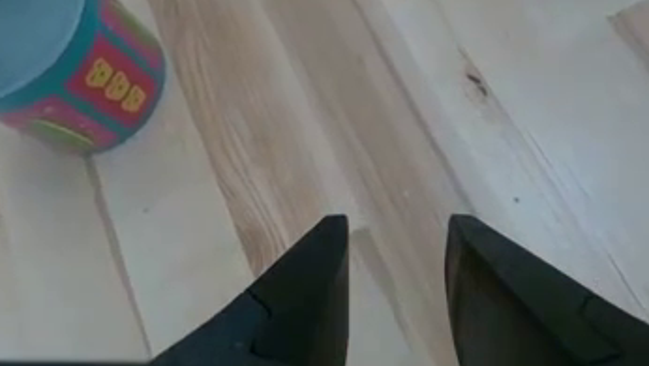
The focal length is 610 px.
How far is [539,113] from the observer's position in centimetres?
21.1

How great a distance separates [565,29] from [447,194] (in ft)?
0.247

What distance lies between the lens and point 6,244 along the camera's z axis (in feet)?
0.799

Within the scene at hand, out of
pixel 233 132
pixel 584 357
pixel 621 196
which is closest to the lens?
pixel 584 357

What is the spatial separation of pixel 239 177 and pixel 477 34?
103mm

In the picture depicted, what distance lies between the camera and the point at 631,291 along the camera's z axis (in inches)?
7.49

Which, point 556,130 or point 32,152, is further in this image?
point 32,152

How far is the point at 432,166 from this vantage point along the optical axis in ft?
0.704

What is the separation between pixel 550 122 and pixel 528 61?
25 mm

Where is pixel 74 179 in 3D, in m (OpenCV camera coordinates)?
(-0.098, -0.002, 0.245)

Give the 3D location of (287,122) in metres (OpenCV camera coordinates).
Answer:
(-0.013, -0.023, 0.231)

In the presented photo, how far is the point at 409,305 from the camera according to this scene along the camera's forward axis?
0.669ft

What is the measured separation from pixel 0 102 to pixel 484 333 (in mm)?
175

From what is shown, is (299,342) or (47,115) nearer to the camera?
(299,342)

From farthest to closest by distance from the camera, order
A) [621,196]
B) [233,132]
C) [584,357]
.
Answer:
[233,132] > [621,196] > [584,357]

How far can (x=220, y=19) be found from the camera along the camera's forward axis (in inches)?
9.88

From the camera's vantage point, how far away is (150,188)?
236 mm

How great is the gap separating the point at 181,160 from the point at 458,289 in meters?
0.162

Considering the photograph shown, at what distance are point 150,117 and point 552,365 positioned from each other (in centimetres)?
20.7

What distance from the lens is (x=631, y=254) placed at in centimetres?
19.3

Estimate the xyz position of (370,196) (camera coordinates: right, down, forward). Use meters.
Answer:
(0.016, 0.004, 0.217)

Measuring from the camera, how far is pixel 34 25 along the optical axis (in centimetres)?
20.7

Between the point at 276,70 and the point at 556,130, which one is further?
the point at 276,70
